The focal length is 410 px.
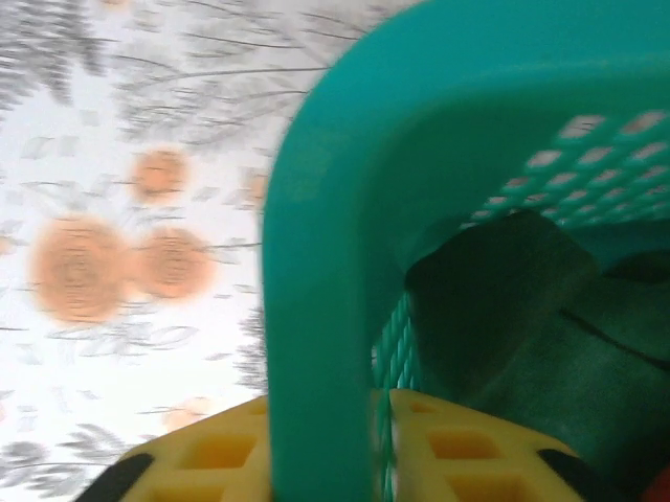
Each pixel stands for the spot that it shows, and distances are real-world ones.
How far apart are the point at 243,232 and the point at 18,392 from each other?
126 mm

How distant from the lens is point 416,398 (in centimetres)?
8.3

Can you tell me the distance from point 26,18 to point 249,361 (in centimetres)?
17.5

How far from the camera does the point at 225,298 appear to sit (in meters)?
0.173

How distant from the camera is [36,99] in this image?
0.572 ft

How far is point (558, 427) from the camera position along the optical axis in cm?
14.7

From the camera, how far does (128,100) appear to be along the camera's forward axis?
0.172m

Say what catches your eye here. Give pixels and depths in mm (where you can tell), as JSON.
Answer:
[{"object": "dark green t-shirt", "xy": [523, 314]}, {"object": "teal basket", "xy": [314, 260], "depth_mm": 54}]

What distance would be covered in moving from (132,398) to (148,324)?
3.4 centimetres

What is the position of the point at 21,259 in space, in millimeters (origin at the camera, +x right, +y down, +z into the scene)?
(-140, 4, 178)

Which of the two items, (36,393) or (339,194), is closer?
(339,194)

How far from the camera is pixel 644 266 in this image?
0.156 metres

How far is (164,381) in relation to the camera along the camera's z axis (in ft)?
0.577

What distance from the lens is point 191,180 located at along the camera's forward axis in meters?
0.171

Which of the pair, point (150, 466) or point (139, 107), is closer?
point (150, 466)

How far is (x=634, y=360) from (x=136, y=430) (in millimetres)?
201

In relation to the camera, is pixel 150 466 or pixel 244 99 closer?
pixel 150 466

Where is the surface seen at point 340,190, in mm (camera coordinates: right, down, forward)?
(0, -8, 54)
